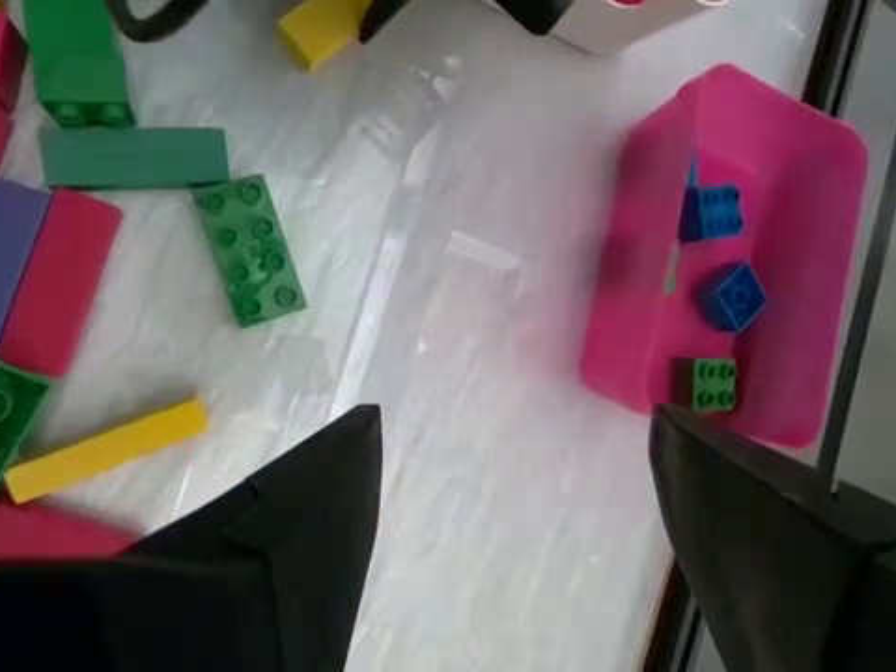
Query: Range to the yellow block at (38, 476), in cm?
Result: 23.8 centimetres.
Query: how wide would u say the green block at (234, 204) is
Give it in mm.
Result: 33 millimetres.
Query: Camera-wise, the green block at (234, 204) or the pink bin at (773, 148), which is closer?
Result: The green block.
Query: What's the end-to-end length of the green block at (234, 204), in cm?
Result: 6.3 centimetres.
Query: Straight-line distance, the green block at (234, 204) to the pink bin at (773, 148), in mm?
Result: 313 millimetres.
